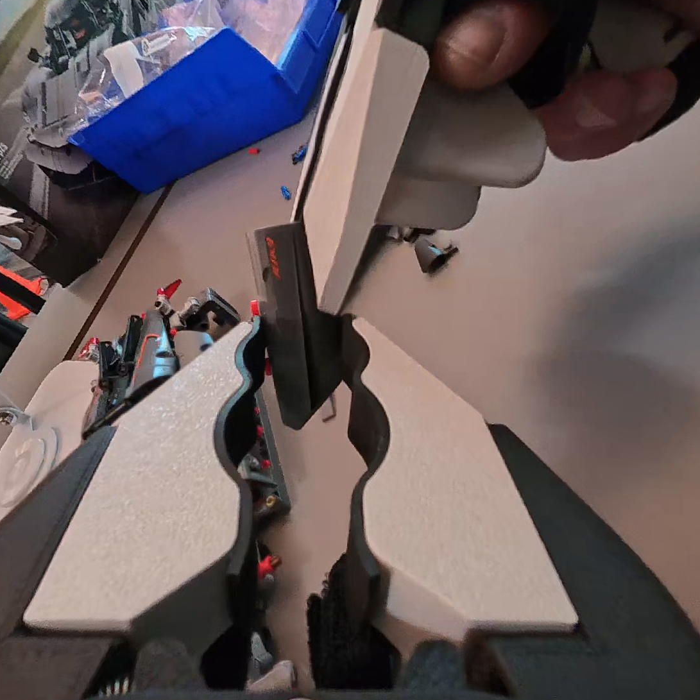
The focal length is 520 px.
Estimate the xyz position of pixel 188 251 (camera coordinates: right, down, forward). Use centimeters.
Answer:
(-15.7, -9.3, 48.6)

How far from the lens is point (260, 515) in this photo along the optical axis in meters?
0.250

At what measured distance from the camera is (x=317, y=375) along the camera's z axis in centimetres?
13.8

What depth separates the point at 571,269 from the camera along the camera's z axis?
248mm

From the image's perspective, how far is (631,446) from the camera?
0.633 ft

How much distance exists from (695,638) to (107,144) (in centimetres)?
65.3

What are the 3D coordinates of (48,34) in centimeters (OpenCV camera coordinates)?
(-34.6, -35.6, 57.7)

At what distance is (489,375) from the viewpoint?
240 mm

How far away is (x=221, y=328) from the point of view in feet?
1.258

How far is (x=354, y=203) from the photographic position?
12.6 centimetres

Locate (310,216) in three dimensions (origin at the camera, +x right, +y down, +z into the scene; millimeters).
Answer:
(-11, -33, 133)

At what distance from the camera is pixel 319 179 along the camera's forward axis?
0.431ft

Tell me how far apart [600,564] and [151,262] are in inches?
20.64

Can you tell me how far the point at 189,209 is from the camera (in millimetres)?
541
